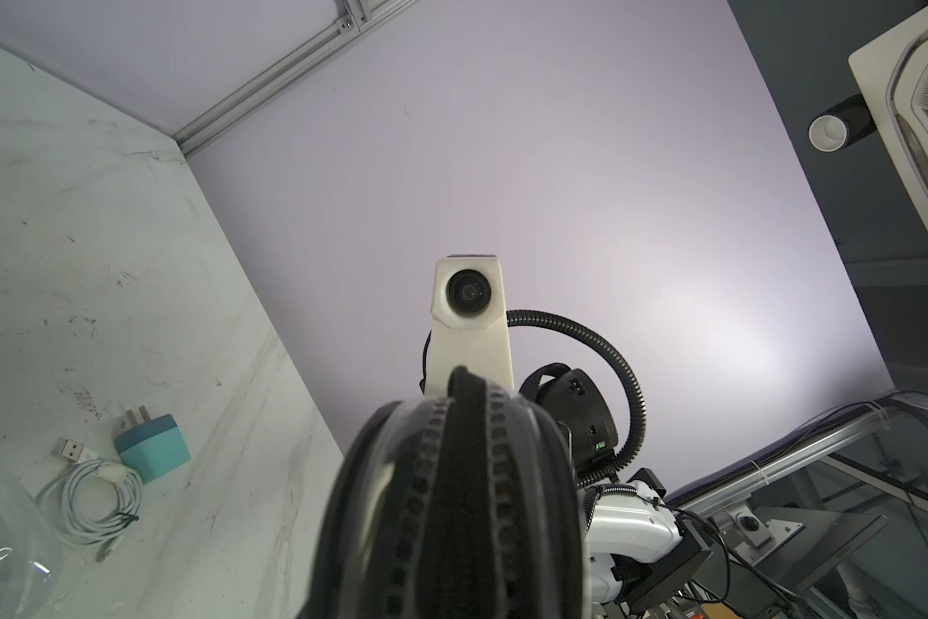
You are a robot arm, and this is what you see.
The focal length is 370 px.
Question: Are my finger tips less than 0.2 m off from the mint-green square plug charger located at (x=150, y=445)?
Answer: No

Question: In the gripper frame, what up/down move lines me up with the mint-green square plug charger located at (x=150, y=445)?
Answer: Down by 0.145 m

